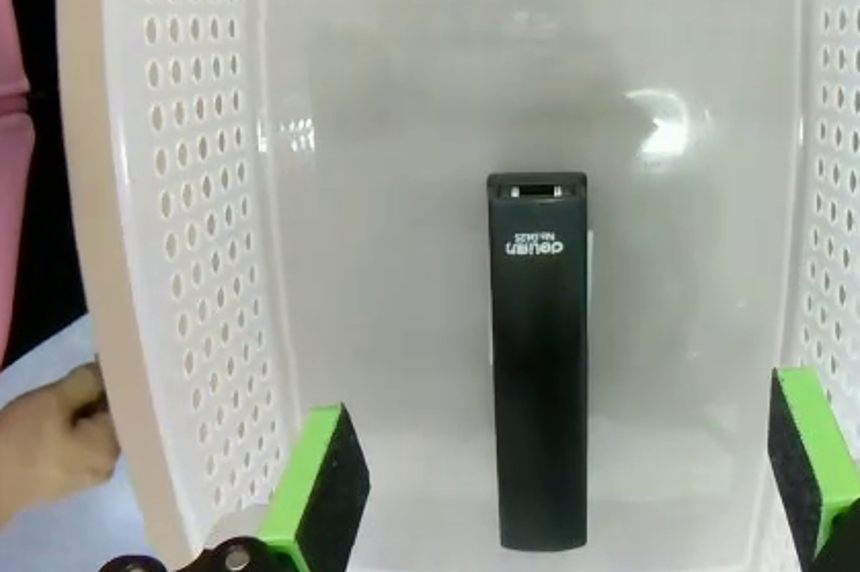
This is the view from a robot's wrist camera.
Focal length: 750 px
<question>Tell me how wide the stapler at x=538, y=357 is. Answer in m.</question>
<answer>0.028 m wide.</answer>
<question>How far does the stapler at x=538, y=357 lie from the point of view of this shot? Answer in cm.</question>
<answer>Maybe 21.4 cm.</answer>
